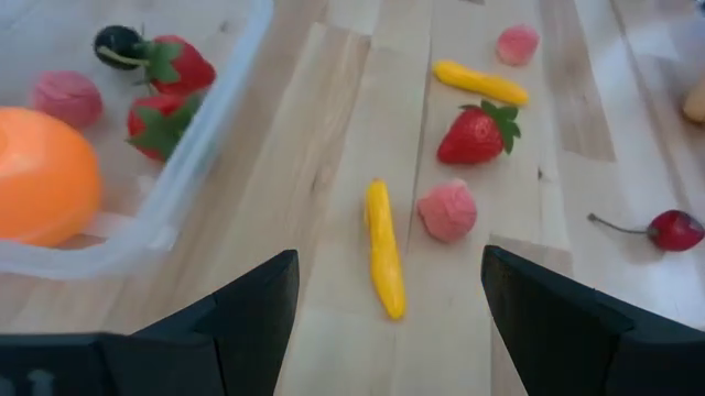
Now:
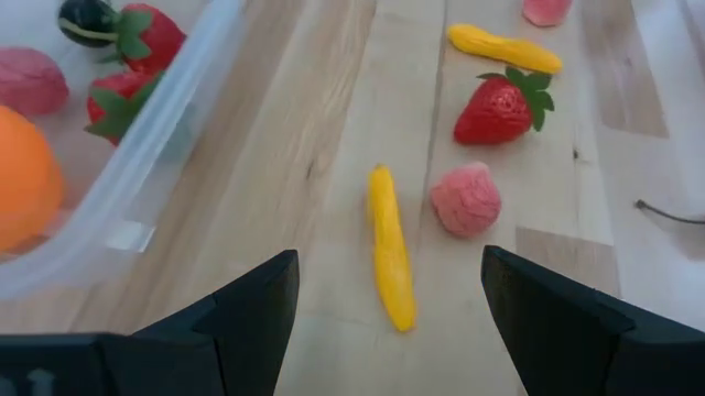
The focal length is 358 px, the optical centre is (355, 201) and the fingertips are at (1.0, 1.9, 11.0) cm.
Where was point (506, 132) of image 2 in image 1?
[481, 155]
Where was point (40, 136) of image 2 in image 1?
[91, 147]
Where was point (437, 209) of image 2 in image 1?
[424, 218]
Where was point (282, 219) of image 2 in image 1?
[290, 224]
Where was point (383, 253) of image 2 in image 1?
[379, 254]
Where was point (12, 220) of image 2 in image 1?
[65, 219]
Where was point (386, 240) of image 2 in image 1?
[380, 243]
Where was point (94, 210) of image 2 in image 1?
[153, 211]
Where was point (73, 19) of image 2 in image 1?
[110, 46]
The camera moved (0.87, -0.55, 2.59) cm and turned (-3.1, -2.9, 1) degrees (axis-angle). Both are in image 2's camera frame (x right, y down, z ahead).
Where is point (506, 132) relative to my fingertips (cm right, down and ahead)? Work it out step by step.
Match in image 1: (481, 155)
Lens distortion: small
Corrected for the turn = (481, 155) rotated by (3.1, 2.9, -1) degrees = (502, 132)
Parallax in x = 502 - 506 = -4 px, too small to triangulate
Estimated depth ≈ 16.8 cm
Right of the camera = (x - centre x) * depth / focal length = (506 - 355) * 16.8 / 358 = 7.1 cm
Down from the camera = (y - centre y) * depth / focal length = (132 - 201) * 16.8 / 358 = -3.2 cm
Offset = (right, down, depth) - fingertips = (7.1, -3.2, 16.8) - (1.0, 1.9, 11.0) = (6.1, -5.1, 5.8) cm
Would closing now pinch that exact spot? no
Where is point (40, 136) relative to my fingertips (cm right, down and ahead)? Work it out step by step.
Match in image 1: (91, 147)
Lens distortion: small
Corrected for the turn = (91, 147) rotated by (3.1, 2.9, -1) degrees = (115, 134)
Parallax in x = 115 - 40 = 75 px
Pixels from centre = 115 - 355 = -240 px
Depth = (focal length * move right - pixels from centre * move ahead) / parallax = (358 * 0.87 - (-240) * 2.59) / 75 = (311.46 - (-621.6)) / 75 = 933.06 / 75 = 12.4 cm
Right of the camera ≈ -11.1 cm
Down from the camera ≈ -2.3 cm
Offset = (right, down, depth) - fingertips = (-11.1, -2.3, 12.4) - (1.0, 1.9, 11.0) = (-12.1, -4.2, 1.4) cm
Would closing now pinch that exact spot? no
